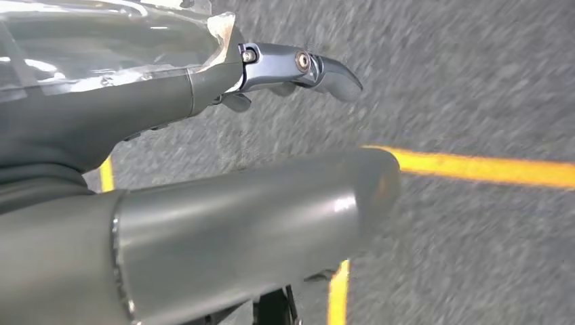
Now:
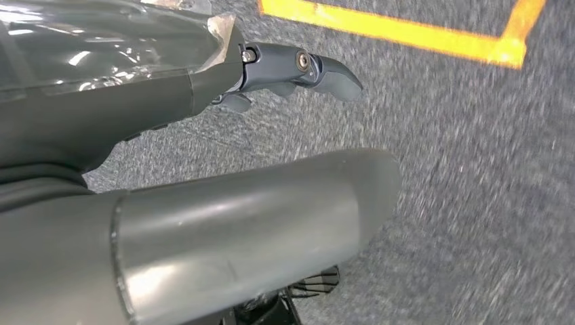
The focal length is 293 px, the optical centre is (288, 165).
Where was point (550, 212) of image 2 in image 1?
[550, 210]
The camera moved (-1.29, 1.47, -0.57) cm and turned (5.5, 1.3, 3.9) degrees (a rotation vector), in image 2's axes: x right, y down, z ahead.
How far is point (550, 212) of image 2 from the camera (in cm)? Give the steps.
Same point in image 1: (550, 210)
Lens distortion: small
With the camera's turn undone = (550, 210) rotated by (-5.5, -1.3, -3.9) degrees = (546, 220)
Parallax in y = 220 - 212 = 8 px, too small to triangulate
Depth by eye ≈ 56.4 cm
